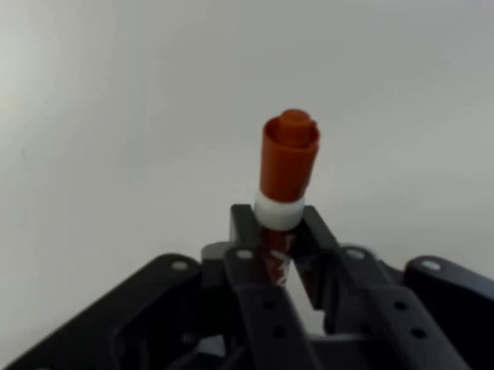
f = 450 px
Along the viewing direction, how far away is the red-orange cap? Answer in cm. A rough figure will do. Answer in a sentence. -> I'd estimate 14 centimeters.
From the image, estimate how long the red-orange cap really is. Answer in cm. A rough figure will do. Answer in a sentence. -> That's around 3 centimeters.
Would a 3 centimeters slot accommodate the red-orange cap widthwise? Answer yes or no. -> yes
